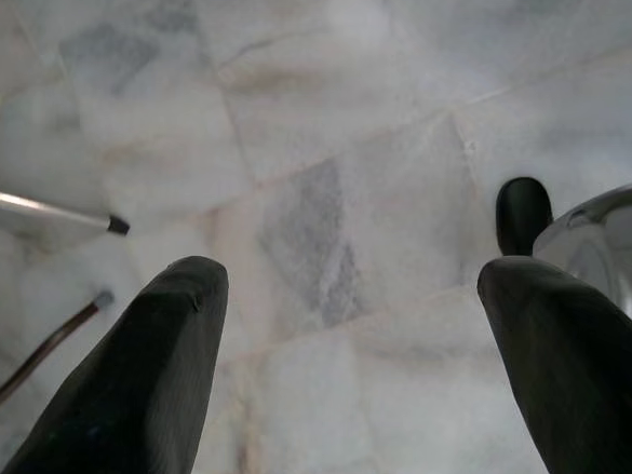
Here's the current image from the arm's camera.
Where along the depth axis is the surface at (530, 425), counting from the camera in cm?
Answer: 7.9 centimetres
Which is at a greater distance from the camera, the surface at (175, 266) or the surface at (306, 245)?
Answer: The surface at (306, 245)
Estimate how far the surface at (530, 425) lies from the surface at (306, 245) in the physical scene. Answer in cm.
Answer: 59.7 centimetres
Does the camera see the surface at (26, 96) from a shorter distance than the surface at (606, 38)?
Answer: No
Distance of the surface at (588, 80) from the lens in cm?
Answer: 55.6 centimetres
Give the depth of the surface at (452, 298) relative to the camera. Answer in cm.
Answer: 62.2 centimetres
